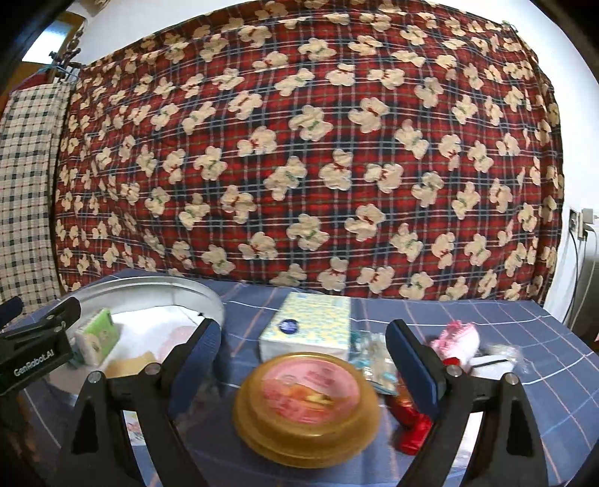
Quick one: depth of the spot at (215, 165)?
Maybe 40.4 centimetres.
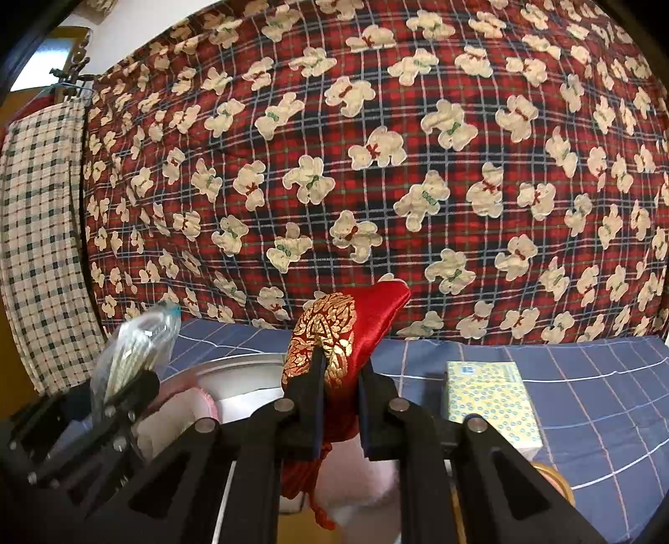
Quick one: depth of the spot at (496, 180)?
Maybe 27.9 centimetres.
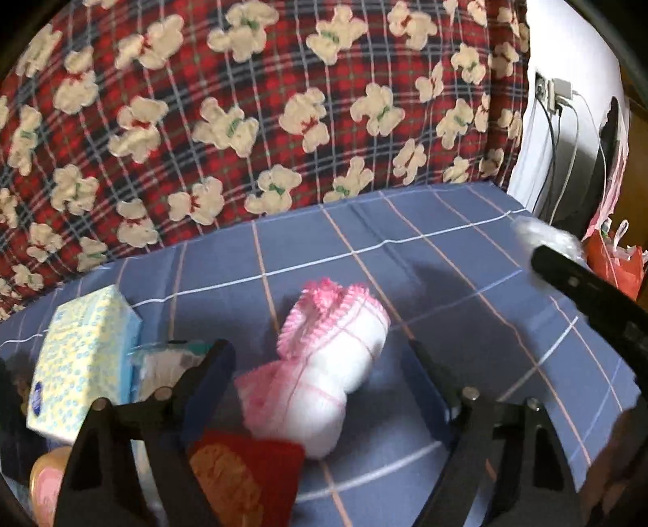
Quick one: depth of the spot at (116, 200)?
Maybe 21.0 centimetres.
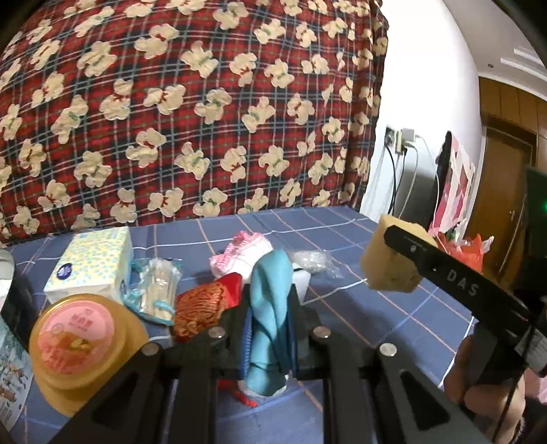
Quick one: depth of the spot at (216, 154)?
Maybe 41.9 centimetres.
